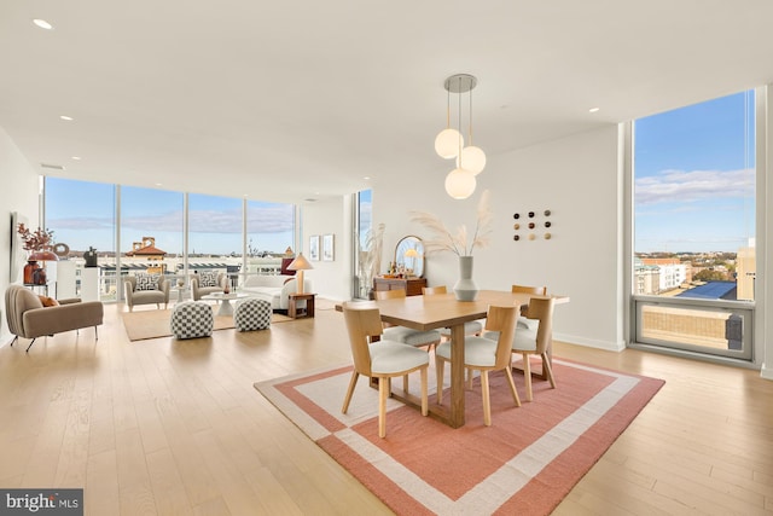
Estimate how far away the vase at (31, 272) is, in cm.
516.0
